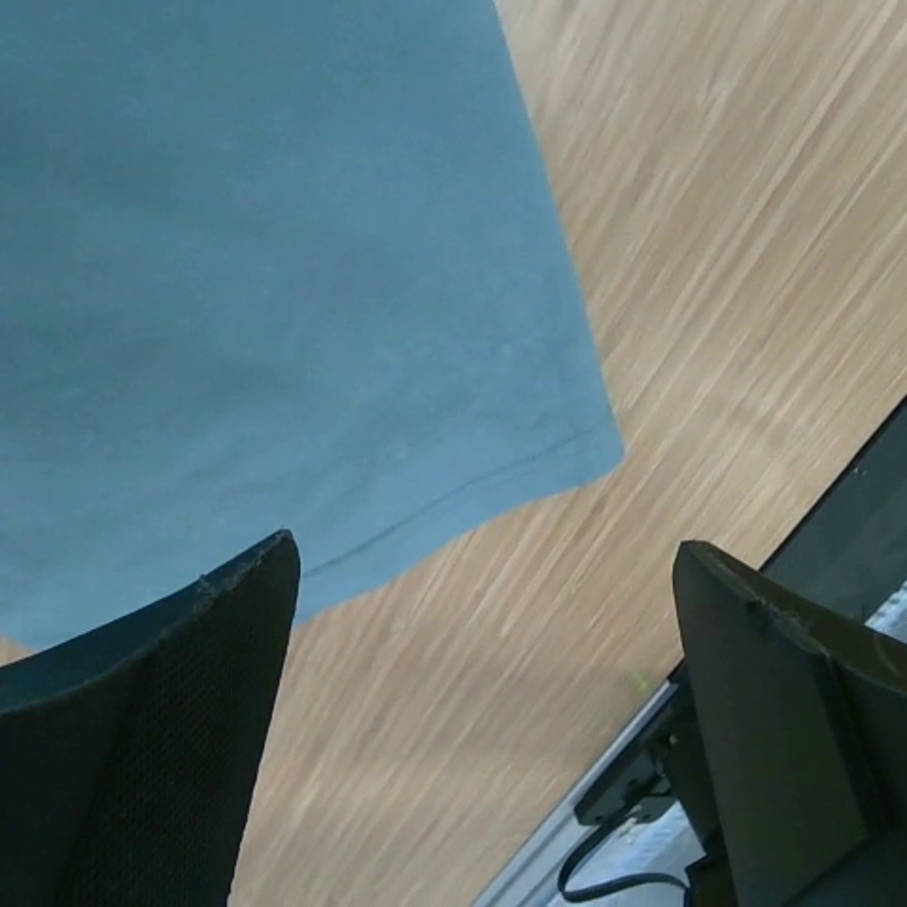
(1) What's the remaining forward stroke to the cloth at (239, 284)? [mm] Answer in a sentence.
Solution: That'd be 91 millimeters.
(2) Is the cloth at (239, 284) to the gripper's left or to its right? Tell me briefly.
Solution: The cloth at (239, 284)? left.
